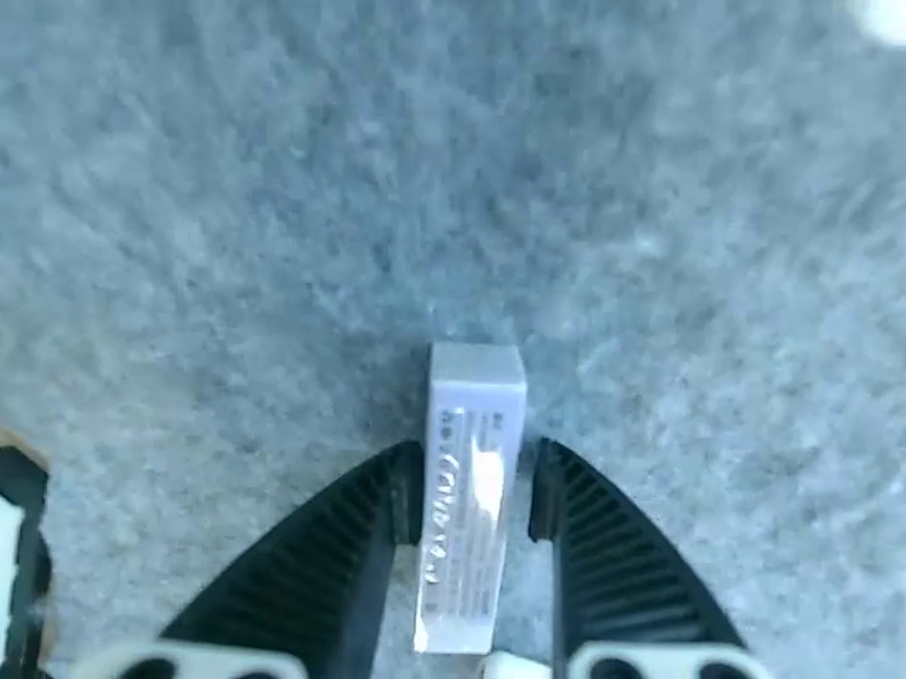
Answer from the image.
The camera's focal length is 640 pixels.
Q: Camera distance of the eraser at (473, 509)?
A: About 101 mm.
